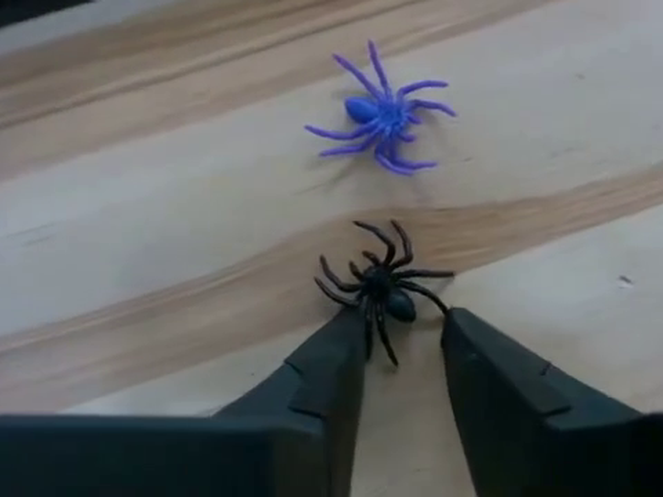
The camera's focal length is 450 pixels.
please estimate depth for the surface at (x=328, y=250)
(in centimeters) Just the number.
11.0
Depth to the surface at (x=68, y=333), please. (in centimeters) Just the number.
11.1
Could you check if the surface at (x=238, y=137) is closer to the camera than 25 centimetres? (Y/N)
Y
camera to the surface at (x=15, y=358) distance pls
(in centimeters) Just the number.
11.1
